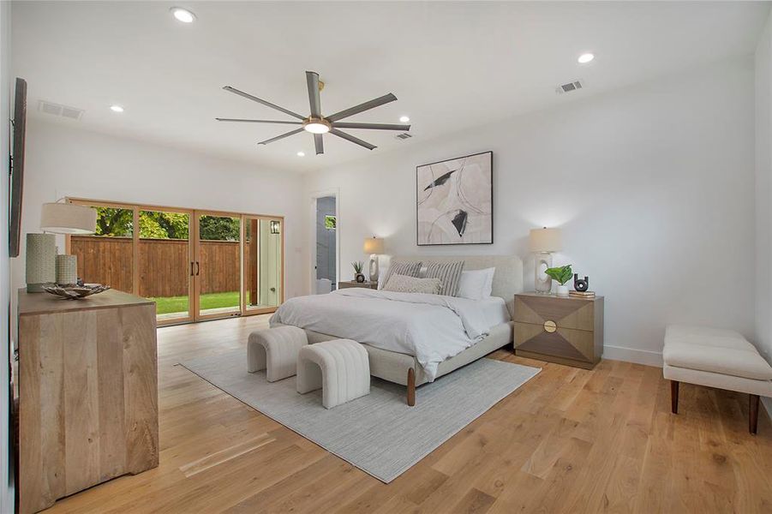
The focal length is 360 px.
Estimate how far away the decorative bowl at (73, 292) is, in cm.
201.6
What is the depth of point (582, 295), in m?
3.740
